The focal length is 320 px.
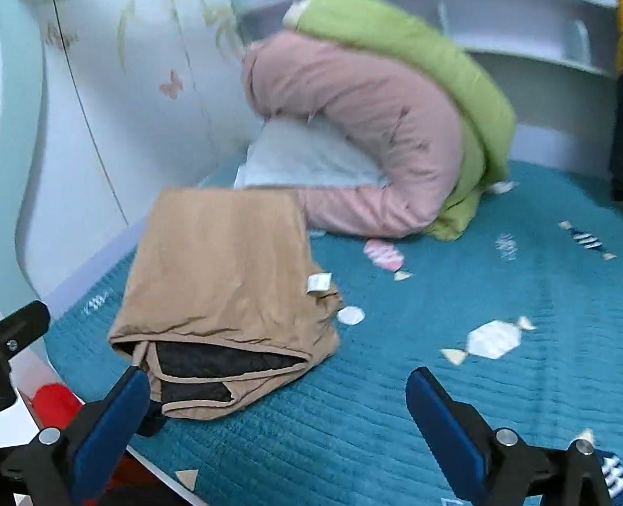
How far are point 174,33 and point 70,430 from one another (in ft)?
3.58

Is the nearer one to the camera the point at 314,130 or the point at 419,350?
the point at 419,350

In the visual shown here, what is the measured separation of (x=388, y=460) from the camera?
304 mm

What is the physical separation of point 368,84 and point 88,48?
0.70 metres

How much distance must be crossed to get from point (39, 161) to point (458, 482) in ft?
2.77

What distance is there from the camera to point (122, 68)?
65.9cm

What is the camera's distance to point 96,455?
0.06 metres

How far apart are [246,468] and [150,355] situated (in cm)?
17.7

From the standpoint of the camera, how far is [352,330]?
0.48m

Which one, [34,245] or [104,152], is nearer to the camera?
[34,245]

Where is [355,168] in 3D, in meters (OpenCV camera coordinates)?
(0.093, -0.176, 0.647)

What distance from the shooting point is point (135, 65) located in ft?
2.27

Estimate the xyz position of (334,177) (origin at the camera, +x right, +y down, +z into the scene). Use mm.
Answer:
(50, -159, 664)

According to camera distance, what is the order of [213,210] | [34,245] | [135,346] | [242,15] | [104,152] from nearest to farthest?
[135,346] < [213,210] < [34,245] < [104,152] < [242,15]

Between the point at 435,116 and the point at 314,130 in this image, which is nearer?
the point at 435,116

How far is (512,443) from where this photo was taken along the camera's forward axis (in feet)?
0.21

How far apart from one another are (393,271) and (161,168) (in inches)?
27.85

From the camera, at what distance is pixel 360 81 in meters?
0.55

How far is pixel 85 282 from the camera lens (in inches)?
26.25

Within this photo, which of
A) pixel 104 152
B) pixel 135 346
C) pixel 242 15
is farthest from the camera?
pixel 242 15

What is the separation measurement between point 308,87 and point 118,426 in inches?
26.32

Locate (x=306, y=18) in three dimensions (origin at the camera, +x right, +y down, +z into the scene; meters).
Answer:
(0.006, -0.531, 0.583)

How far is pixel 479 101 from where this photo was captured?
0.58m
